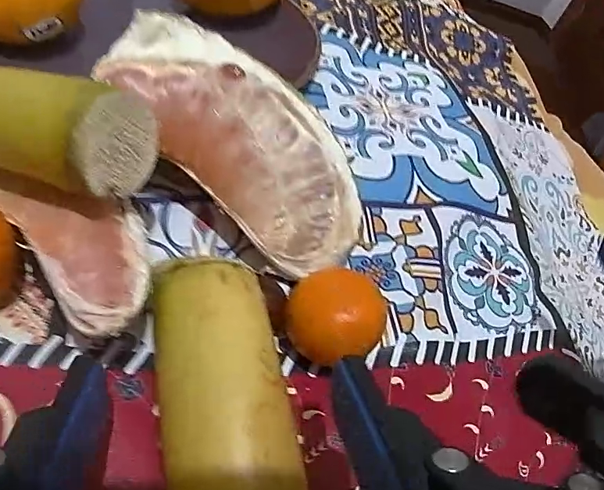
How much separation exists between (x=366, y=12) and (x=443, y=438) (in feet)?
0.907

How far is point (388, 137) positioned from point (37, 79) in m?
0.167

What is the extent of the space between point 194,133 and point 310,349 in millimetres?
83

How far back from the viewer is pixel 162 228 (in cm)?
17.5

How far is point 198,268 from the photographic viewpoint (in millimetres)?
134

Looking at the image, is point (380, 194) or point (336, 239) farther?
point (380, 194)

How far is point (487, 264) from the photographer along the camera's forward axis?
0.212m

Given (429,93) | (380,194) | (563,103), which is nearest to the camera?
(380,194)

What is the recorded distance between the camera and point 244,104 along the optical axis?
0.534ft

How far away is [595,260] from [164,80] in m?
0.281

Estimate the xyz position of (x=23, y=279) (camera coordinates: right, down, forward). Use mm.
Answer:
(-94, 12, 144)

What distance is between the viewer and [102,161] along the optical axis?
0.127 metres

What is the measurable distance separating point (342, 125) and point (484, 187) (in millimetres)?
81

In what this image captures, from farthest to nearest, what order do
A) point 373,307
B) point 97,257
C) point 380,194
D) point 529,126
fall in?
point 529,126 → point 380,194 → point 373,307 → point 97,257

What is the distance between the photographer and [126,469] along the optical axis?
11.9 cm

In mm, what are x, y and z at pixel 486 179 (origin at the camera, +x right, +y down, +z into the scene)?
(99, -34, 242)

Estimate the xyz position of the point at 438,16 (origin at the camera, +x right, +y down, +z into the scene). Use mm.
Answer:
(117, -183, 350)

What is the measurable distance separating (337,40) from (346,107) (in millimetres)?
63

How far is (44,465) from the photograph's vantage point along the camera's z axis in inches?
2.66

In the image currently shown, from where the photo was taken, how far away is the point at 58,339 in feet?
0.447

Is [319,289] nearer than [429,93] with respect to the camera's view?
Yes

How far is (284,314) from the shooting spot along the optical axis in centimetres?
16.0

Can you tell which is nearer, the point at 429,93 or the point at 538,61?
the point at 429,93
